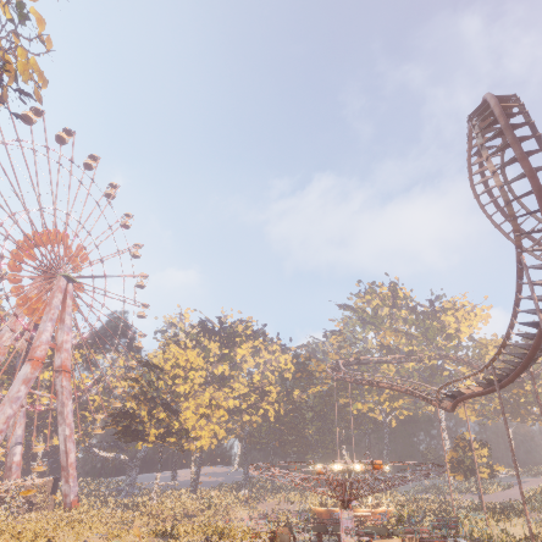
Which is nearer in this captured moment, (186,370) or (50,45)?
(50,45)

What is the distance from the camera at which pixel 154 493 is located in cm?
4439

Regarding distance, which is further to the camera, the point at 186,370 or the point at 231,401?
the point at 231,401

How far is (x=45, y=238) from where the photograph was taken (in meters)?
52.6

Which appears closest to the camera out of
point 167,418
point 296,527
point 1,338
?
point 296,527

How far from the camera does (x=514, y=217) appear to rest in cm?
1676

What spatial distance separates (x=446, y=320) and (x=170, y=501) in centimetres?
5465

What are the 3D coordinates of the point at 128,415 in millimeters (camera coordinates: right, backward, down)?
(-15997, -43799, 16531)

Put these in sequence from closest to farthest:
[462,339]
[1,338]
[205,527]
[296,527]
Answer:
[296,527]
[205,527]
[1,338]
[462,339]

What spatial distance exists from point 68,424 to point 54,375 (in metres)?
6.50

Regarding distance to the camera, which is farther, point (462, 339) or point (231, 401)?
point (462, 339)

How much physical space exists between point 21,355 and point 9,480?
1454cm

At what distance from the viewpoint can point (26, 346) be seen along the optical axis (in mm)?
47341

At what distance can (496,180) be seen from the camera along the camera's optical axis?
17649mm

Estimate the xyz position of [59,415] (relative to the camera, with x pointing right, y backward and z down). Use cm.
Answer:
(-2467, -4558, 1710)

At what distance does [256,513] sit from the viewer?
49.1m

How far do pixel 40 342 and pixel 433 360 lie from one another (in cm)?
5680

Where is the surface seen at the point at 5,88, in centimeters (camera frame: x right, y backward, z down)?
(-1219, -1907, -831)

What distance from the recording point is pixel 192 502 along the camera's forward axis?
177ft

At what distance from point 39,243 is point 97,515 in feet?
105

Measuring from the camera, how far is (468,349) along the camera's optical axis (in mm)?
73773

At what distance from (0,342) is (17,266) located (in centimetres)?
896

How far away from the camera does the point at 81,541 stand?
23.8 meters
